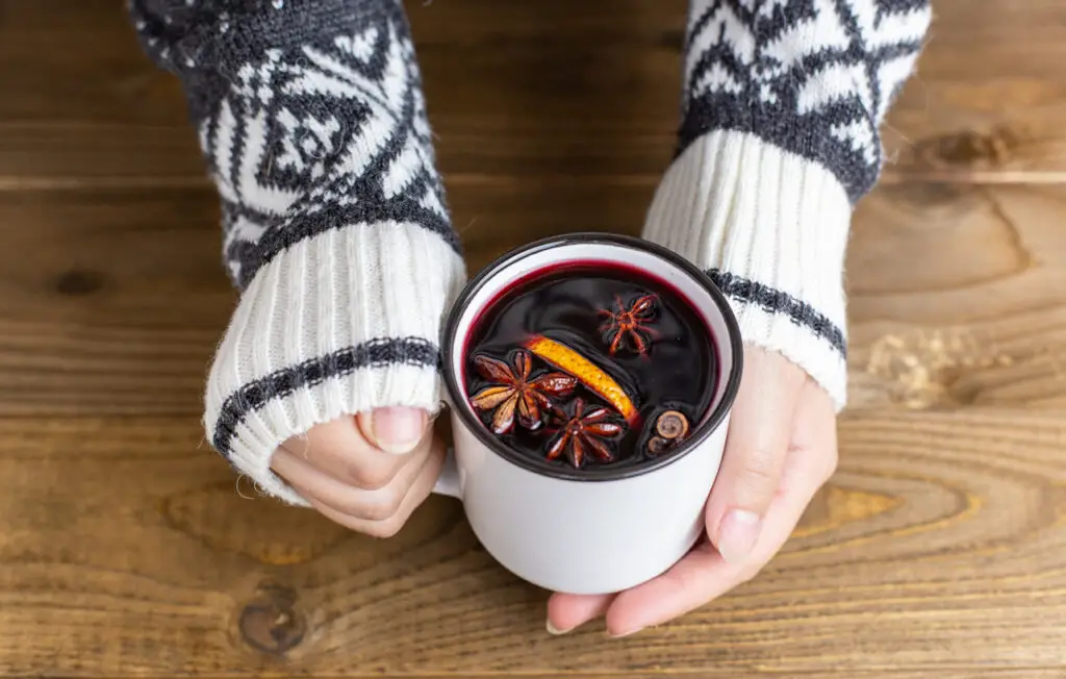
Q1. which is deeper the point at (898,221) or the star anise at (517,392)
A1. the point at (898,221)

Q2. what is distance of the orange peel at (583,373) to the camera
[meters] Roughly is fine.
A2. 0.45 m

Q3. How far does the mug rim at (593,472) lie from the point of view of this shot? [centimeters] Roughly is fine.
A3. 42 cm

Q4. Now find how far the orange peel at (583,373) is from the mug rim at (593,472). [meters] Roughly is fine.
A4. 0.04 m

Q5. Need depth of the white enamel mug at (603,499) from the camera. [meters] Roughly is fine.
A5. 0.44 m

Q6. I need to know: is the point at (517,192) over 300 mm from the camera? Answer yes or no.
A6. yes

